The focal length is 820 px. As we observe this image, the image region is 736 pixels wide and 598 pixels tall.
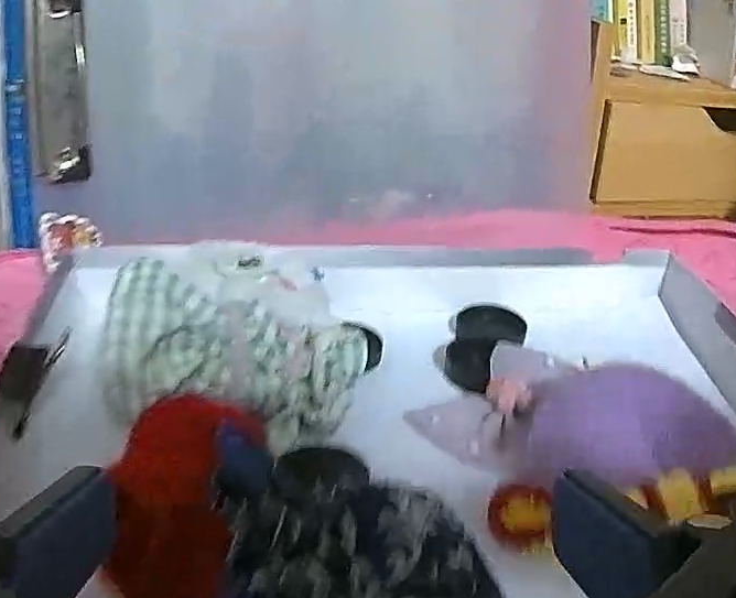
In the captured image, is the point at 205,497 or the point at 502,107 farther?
the point at 502,107

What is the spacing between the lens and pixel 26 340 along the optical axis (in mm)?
293

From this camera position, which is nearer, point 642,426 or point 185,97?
point 642,426

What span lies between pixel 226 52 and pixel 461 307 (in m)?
0.17

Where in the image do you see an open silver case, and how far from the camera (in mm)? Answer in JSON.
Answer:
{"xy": [704, 303], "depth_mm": 361}

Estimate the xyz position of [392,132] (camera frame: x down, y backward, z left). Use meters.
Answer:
(-0.092, -0.448, -0.014)

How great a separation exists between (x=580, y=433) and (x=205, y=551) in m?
0.14

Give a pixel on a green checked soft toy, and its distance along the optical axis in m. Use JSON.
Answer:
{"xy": [218, 336], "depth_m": 0.272}

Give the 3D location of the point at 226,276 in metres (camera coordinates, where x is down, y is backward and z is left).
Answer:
(-0.009, -0.327, 0.057)

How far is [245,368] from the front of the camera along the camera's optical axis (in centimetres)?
27.1

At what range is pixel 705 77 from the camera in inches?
21.49

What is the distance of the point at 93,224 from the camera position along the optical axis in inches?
15.42

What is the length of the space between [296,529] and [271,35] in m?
0.28

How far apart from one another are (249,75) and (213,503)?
0.882ft

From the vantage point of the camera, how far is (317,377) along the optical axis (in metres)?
0.28

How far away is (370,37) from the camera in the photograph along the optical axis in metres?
0.42

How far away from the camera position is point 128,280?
0.878ft

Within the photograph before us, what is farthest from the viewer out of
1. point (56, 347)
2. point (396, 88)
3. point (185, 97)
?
point (396, 88)

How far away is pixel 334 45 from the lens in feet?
1.38
